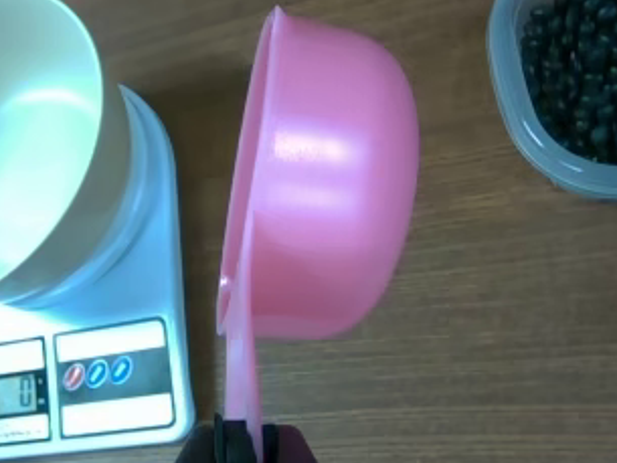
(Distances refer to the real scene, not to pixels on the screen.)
[request] Next, the distance between the point at (543,148) and the point at (442,377).
[reply] Roughly 0.118 meters.
[request] Depth to the point at (543,148), please.
[reply] Roughly 0.258 meters.
[request] Please report the distance between the lens and the point at (387,342).
[reply] Around 0.326 meters.
[request] What's the camera's distance to the point at (381,413)?
[reply] Roughly 0.318 meters.
[request] Tell me if the point at (579,126) is farther away than the point at (146,136).
[reply] no
[request] Give me the depth of the point at (442,377).
[reply] 0.315 meters from the camera.
[request] What distance is the point at (433,45) from the camera at?
[reply] About 0.362 meters from the camera.
